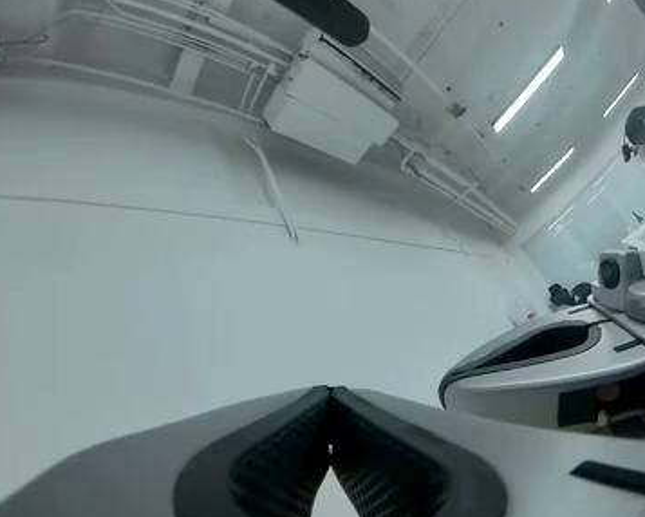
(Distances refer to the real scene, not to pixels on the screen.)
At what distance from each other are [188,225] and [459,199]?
3.323m

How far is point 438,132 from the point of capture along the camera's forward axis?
3.323 meters

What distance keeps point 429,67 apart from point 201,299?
3.099 m

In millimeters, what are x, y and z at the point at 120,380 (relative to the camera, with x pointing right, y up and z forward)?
(-531, -322, 592)

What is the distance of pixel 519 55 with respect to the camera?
8.543ft

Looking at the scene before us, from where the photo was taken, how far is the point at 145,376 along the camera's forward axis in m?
0.639

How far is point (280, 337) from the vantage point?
38.64 inches

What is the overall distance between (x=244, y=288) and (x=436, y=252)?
6.851ft

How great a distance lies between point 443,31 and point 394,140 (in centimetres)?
134.5

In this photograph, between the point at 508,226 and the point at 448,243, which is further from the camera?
the point at 508,226

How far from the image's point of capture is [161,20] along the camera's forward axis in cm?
112.6

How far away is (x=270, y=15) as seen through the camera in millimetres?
1565

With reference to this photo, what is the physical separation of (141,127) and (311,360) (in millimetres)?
1502

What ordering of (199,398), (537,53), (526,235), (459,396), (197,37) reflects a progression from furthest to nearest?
1. (526,235)
2. (537,53)
3. (197,37)
4. (199,398)
5. (459,396)

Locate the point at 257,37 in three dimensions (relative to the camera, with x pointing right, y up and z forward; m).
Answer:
(-0.415, 1.393, 1.411)

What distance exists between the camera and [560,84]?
3328mm

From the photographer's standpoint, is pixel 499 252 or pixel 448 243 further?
pixel 499 252

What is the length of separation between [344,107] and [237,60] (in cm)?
79.4

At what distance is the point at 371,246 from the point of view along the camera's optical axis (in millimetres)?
1839

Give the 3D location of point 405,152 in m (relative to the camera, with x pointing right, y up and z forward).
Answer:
(0.820, 1.047, 2.527)

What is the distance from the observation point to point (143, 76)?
1379 millimetres

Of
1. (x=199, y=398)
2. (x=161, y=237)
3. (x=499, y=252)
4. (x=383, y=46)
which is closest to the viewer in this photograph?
(x=199, y=398)

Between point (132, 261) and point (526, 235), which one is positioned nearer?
point (132, 261)
